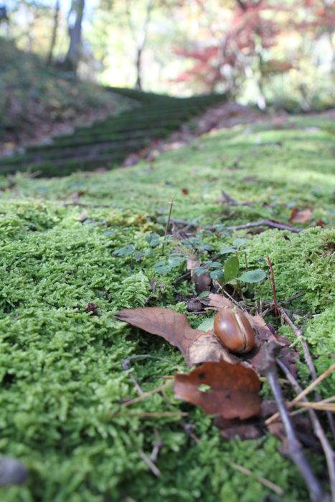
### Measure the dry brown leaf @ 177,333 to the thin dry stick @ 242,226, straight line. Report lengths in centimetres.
roughly 12 cm

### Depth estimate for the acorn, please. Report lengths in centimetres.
The acorn sits about 17 cm away.

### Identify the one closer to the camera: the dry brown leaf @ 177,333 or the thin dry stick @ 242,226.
The dry brown leaf, it seems.

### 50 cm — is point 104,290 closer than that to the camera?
Yes.

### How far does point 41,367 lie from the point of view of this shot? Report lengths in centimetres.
The camera is 16 cm from point 41,367.

